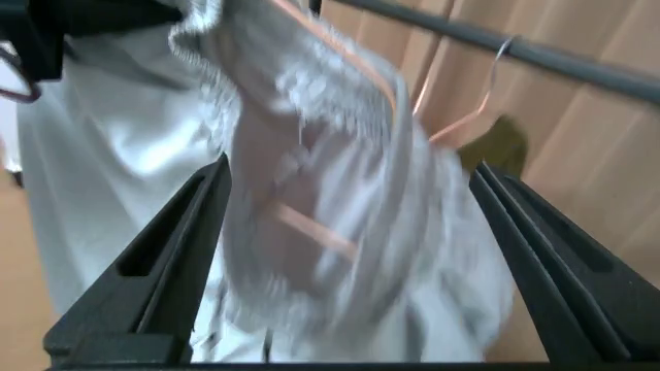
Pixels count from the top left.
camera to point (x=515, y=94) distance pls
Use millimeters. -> 532 millimetres or so.
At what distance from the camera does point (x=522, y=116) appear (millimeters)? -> Its depth is about 540 millimetres.
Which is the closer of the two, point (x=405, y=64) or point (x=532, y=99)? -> Point (x=532, y=99) is closer.
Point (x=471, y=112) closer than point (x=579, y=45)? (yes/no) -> no
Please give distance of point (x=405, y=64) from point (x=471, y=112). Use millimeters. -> Looks like 154 millimetres.
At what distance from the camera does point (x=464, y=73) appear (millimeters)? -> I'd say 573 millimetres.
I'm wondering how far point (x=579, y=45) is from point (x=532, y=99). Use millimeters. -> roughly 89 millimetres
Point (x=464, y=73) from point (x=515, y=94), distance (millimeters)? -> Just about 89 millimetres.
